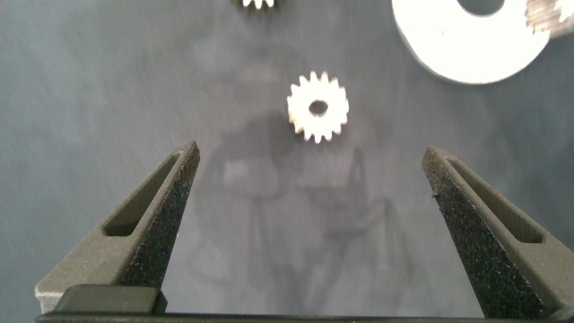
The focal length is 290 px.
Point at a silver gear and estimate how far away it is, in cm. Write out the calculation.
Pixel: (317, 90)
Endpoints: (288, 109), (348, 104)
Apparent size = √((348 − 288)² + (109 − 104)²) = 60 px
Real size ≈ 4.2 cm
Distance = focal length × real size ÷ apparent size = 290 × 4.2 ÷ 60 = 20.3 cm
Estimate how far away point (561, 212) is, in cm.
25.7
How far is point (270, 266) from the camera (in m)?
0.233
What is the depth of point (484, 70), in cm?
22.2
